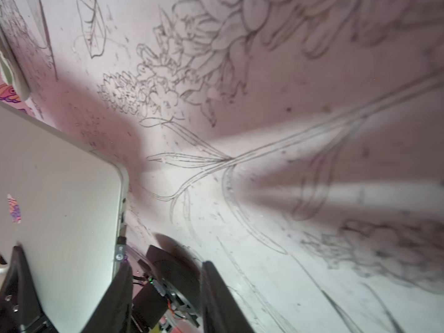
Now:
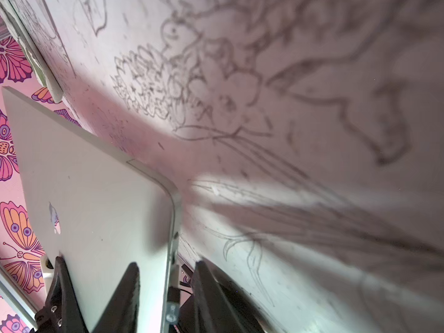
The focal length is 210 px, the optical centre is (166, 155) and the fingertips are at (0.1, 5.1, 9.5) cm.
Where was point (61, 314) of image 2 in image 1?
[18, 299]
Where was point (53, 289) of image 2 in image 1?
[8, 280]
